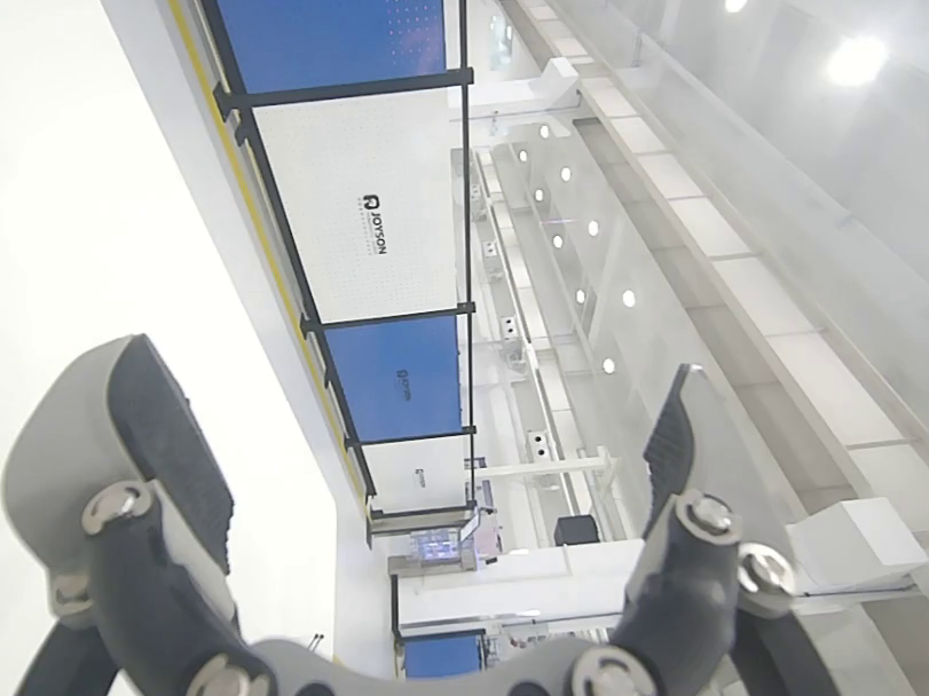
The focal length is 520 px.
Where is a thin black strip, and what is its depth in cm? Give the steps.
Position in the image: (229, 101)
Edges: (217, 101), (473, 79)
Apparent size = √((473 - 217)² + (101 - 79)²) = 257 px
True size ≈ 96.9 cm
Distance from the camera = focal length × true size / apparent size = 520 × 96.9 / 257 = 196.1 cm
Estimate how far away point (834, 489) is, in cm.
358.4
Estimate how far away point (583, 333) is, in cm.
673.3
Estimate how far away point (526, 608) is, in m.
4.39
